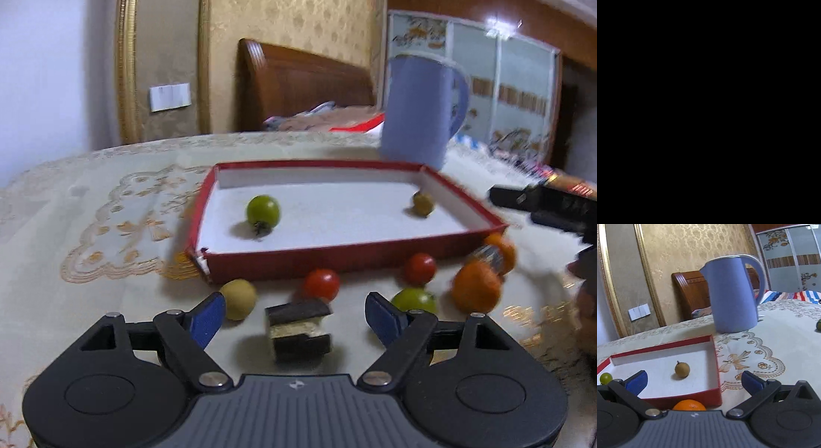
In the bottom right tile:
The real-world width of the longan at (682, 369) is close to 2.9 centimetres.
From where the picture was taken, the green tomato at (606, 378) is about 27.9 centimetres away.
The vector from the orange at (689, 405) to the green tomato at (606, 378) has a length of 23.8 centimetres.
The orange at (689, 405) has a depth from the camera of 15.2 centimetres.
